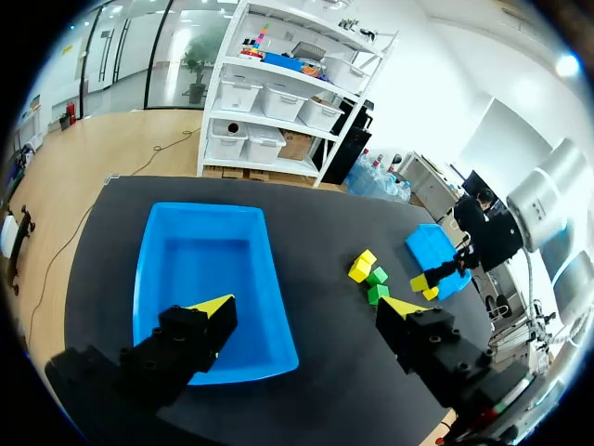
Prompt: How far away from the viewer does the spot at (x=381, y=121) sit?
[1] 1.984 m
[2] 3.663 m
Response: 1

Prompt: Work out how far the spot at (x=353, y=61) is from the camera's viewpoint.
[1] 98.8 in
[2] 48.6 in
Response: 2

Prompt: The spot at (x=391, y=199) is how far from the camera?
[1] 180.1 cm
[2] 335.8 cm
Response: 1

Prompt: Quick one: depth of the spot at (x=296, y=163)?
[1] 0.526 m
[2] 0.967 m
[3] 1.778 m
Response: 3

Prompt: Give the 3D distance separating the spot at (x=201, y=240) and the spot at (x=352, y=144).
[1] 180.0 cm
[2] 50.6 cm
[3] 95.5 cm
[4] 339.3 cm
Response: 1

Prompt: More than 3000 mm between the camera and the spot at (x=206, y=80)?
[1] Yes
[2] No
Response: 2

